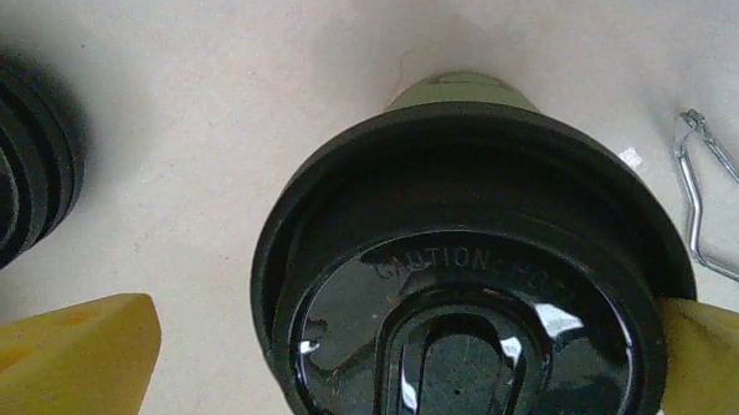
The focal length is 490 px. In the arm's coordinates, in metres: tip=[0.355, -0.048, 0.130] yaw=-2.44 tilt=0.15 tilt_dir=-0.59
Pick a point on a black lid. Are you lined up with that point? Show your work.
Black lid: at (462, 264)
Spot straight below the gripper: (402, 320)
Gap right in the image ≈ 0.010 m
Gap up in the image ≈ 0.018 m
Image right, in the arm's axes = (cos(yaw), sin(yaw)) = (cos(-2.44), sin(-2.44)) = (-0.764, -0.645)
Image up, in the arm's axes = (-sin(yaw), cos(yaw)) = (0.645, -0.764)
Move = gap right × image right + gap up × image up = 0.010 × (-0.764, -0.645) + 0.018 × (0.645, -0.764) = (0.004, -0.020) m
Goal = tip + move = (0.355, -0.048) + (0.004, -0.020) = (0.359, -0.068) m
Distance to move = √(0.004² + (-0.020)²) = 0.02040 m
Lined up (within 0.02 m)? 0.02040 ≥ 0.02, so no
